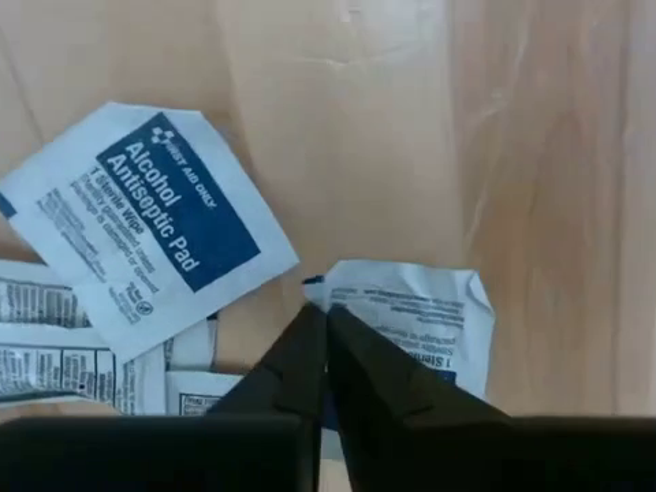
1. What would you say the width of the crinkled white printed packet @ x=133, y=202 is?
41 mm.
